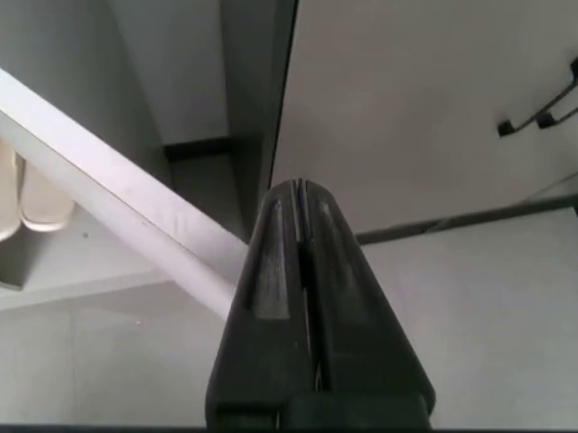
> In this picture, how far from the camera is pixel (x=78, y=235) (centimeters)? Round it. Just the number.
79
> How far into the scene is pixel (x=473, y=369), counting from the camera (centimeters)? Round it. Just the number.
98
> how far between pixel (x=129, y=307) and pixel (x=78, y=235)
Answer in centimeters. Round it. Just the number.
20
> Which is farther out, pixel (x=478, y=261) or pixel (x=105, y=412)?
pixel (x=478, y=261)
